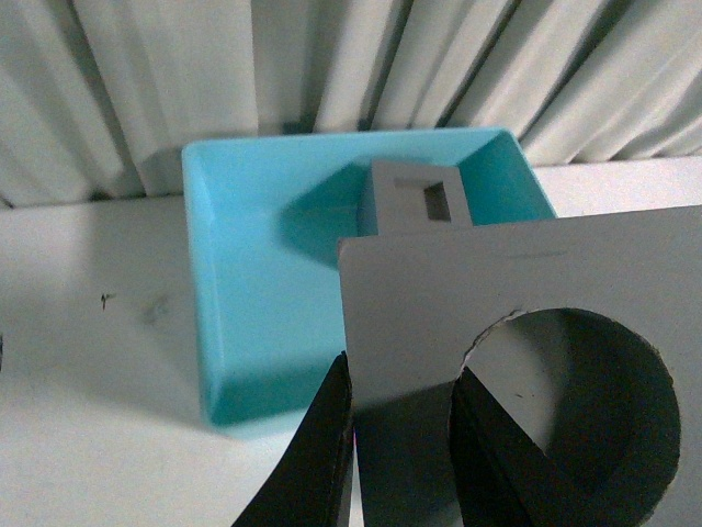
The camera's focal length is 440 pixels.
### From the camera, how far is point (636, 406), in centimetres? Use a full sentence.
Point (636, 406) appears at a camera distance of 10.1 centimetres.

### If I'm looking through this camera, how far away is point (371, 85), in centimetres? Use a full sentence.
The camera sees point (371, 85) at a depth of 38.6 centimetres.

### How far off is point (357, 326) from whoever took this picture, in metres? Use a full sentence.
Point (357, 326) is at a depth of 0.089 metres.

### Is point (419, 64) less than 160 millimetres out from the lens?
No

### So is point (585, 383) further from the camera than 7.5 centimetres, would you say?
Yes

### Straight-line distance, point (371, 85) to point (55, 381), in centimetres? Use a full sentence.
The straight-line distance between point (371, 85) and point (55, 381) is 36.1 centimetres.

